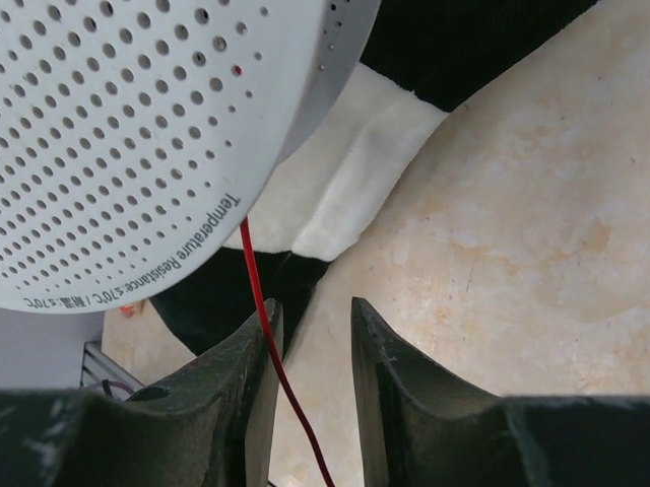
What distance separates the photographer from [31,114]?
84 millimetres

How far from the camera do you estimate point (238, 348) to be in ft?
0.321

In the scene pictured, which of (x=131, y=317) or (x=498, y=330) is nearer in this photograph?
(x=498, y=330)

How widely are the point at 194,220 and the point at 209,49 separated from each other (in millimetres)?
35

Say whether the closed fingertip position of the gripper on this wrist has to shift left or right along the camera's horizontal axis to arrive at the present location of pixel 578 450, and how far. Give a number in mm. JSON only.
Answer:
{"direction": "right", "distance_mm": 21}

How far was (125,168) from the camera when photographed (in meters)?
0.088

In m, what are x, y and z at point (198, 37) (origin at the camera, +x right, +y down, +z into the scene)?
(-0.021, -0.034, 0.071)

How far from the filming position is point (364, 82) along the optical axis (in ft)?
0.776

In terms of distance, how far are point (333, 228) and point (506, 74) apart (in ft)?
0.517

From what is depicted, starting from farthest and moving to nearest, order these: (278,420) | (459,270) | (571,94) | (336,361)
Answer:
(278,420) > (336,361) > (459,270) > (571,94)

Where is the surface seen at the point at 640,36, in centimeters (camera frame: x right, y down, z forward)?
(17.9, -11.8, 24.6)

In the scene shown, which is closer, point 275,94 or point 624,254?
point 275,94

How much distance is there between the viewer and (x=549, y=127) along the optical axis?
276 mm

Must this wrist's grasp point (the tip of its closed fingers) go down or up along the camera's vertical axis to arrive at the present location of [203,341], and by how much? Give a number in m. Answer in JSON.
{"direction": "down", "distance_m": 0.061}

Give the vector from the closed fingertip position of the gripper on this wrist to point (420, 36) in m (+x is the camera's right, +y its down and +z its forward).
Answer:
(0.051, -0.126, 0.071)

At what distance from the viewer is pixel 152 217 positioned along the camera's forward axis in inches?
3.69

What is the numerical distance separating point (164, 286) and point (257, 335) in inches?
1.00

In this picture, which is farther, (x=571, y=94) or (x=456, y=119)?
(x=456, y=119)

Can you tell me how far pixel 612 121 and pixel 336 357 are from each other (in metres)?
0.268

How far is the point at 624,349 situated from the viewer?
0.799 ft

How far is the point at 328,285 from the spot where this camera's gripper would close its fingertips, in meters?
0.246

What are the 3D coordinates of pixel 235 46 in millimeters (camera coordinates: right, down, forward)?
(-15, -32, 71)

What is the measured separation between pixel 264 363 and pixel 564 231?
0.768ft

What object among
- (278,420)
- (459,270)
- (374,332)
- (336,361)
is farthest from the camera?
(278,420)

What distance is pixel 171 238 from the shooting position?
0.096 meters

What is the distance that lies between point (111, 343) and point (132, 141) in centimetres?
70.7

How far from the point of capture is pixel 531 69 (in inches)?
11.25
